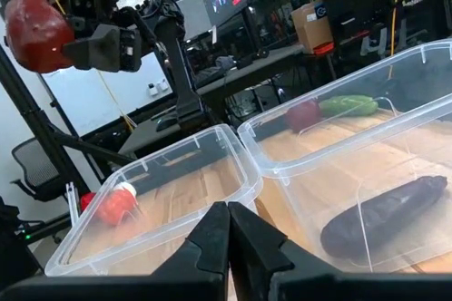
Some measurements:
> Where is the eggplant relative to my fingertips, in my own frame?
right 13.4 cm; down 6.6 cm; forward 11.1 cm
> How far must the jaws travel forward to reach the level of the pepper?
25.8 cm
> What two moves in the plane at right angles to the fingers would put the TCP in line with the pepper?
left 19.6 cm; up 7.5 cm
